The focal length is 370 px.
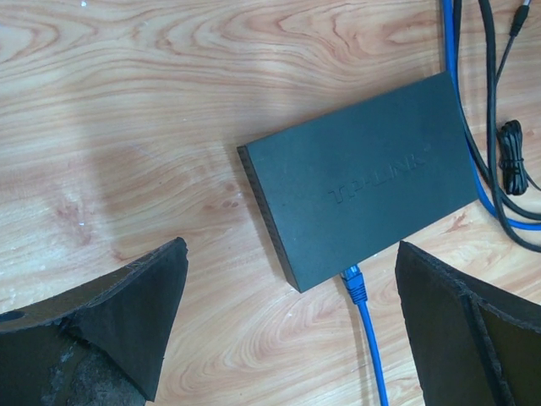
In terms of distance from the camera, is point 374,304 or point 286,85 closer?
point 286,85

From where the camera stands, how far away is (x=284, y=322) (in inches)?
10.13

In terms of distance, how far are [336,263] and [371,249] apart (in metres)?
0.027

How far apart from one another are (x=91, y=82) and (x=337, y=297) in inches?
8.30

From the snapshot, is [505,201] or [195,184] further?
[505,201]

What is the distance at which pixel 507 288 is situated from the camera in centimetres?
32.4

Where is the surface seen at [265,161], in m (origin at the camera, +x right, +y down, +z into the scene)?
(-0.002, -0.024, 0.215)

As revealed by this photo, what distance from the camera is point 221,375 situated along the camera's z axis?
9.71 inches

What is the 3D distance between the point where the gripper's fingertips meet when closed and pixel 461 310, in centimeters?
7.3

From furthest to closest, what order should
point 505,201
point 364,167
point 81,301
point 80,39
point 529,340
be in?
point 505,201
point 364,167
point 80,39
point 81,301
point 529,340

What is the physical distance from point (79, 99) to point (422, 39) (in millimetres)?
239

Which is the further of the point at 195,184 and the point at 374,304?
the point at 374,304

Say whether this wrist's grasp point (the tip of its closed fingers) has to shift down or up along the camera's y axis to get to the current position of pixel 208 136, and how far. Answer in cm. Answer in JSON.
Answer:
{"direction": "up", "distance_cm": 6.0}

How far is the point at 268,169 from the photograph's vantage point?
0.216 m

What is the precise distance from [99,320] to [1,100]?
17.0cm

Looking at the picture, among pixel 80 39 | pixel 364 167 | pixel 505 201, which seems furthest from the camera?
pixel 505 201

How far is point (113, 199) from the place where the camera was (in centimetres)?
21.7

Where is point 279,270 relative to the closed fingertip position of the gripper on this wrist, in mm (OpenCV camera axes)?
(-2, 28, 104)

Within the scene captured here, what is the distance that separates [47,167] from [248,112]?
0.388 ft

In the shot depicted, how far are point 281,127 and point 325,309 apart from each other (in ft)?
0.442

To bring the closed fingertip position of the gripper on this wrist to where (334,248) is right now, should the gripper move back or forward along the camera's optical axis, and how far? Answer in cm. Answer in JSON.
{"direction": "forward", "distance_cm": 8.6}

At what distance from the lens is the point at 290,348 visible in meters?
0.260

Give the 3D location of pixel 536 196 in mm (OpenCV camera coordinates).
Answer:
(249, -6, 325)

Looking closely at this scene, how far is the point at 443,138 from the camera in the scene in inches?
10.00

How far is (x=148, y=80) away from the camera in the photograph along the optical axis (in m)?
0.216

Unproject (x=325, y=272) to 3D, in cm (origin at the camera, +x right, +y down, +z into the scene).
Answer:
(3.5, 4.5, 23.5)

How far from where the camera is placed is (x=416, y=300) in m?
0.122
